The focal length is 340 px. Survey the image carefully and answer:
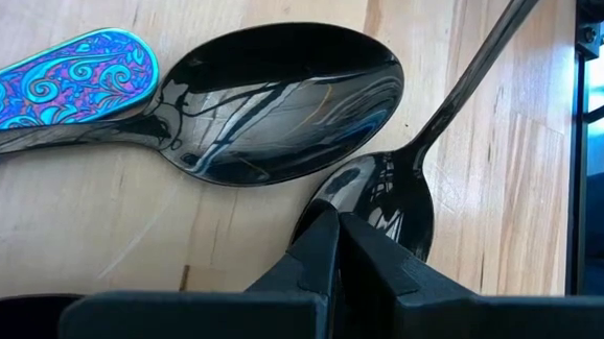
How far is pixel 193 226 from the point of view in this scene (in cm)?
10.2

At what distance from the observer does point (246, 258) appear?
10.9cm

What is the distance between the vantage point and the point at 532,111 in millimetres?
192

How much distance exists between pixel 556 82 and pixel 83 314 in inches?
10.07

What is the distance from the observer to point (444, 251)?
6.02 inches

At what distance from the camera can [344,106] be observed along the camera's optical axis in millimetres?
97

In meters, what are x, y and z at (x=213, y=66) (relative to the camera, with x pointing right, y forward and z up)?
(-0.023, 0.089, 0.027)

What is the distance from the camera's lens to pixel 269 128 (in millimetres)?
92

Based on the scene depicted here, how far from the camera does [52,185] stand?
3.36 inches

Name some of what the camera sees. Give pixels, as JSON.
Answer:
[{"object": "dark spoon", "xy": [450, 103]}]

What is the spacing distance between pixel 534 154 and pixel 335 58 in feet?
0.510

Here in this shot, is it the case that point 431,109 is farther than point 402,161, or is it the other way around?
point 431,109

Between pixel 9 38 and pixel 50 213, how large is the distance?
0.148 ft

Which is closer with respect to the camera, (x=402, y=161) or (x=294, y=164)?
(x=294, y=164)

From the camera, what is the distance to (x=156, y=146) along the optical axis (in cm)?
8.7

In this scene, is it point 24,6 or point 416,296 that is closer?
point 416,296

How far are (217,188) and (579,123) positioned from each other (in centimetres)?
23.2

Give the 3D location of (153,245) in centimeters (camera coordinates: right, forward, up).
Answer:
(-4.3, 9.6, -2.2)
